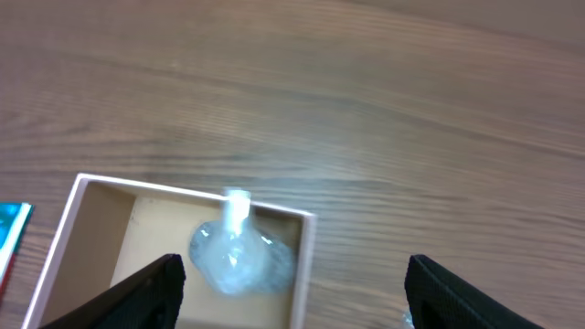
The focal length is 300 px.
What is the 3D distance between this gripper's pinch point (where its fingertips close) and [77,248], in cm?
22.9

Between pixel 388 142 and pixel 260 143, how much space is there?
0.525 feet

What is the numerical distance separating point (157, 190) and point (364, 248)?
0.742ft

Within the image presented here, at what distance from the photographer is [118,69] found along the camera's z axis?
368 millimetres

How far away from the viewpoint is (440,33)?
418 mm

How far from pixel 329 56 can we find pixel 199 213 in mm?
259

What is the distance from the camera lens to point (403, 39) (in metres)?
0.41

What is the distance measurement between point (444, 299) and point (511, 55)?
19.00 inches

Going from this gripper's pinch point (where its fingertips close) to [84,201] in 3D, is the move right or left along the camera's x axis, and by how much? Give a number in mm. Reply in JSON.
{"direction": "left", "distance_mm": 166}

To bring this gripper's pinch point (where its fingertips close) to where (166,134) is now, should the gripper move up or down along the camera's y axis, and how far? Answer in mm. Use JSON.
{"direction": "up", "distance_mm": 69}

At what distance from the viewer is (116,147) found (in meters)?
0.34

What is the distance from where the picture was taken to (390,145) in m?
0.37

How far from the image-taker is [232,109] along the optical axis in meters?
0.37

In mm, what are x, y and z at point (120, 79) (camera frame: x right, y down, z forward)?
(-211, -105, 365)

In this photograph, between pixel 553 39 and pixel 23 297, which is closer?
pixel 23 297

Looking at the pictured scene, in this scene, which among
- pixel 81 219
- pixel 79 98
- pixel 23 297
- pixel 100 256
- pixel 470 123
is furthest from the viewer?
pixel 470 123

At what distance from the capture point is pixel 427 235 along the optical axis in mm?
344

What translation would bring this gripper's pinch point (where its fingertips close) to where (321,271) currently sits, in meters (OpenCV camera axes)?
(0.035, 0.085, 0.231)

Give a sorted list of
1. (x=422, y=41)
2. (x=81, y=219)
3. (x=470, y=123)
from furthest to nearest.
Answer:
(x=422, y=41)
(x=470, y=123)
(x=81, y=219)

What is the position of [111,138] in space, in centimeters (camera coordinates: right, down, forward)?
(-21.0, -2.9, 34.6)

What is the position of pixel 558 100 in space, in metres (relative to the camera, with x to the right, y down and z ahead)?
(0.370, -0.086, 0.404)

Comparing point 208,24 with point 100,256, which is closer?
point 100,256

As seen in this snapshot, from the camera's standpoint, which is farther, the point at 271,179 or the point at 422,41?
the point at 422,41

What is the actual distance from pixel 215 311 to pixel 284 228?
112mm

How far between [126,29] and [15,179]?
0.22m

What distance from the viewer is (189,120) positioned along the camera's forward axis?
358 mm

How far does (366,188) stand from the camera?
353 mm
